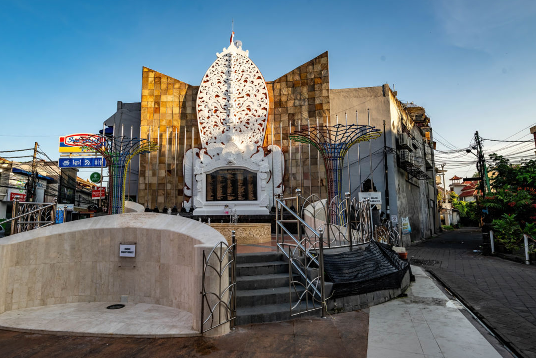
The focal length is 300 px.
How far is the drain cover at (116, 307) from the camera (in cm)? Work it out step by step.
Opposite edges: (106, 307), (124, 305)
Actual size ~ 34.3 cm
Size in pixels = sqrt((124 - 106)**2 + (307 - 305)**2) = 18 px
Distance from the camera = focal length * actual size / size in pixels = 300 * 34.3 / 18 = 571.7 cm
